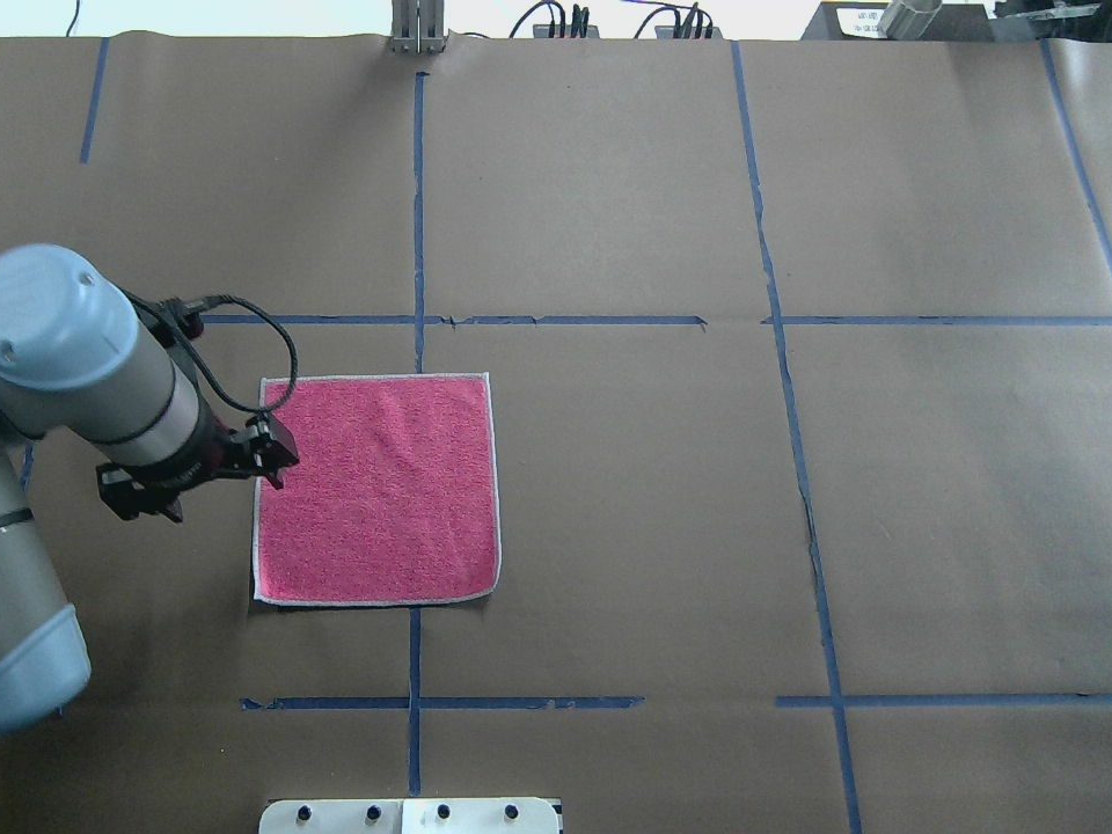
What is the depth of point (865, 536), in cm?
81.8
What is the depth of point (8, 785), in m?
0.729
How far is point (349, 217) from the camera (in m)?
0.944
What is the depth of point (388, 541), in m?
0.808
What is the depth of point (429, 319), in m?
0.900
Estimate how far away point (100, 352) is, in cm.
43.2
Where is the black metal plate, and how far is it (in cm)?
(833, 21), 110.7 cm
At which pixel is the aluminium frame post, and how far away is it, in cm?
(417, 26), 99.1 cm
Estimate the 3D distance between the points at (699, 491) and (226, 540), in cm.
48.3
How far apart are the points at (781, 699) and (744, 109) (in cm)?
69.1
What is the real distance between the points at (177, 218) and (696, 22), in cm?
76.1
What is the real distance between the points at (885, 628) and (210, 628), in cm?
65.4
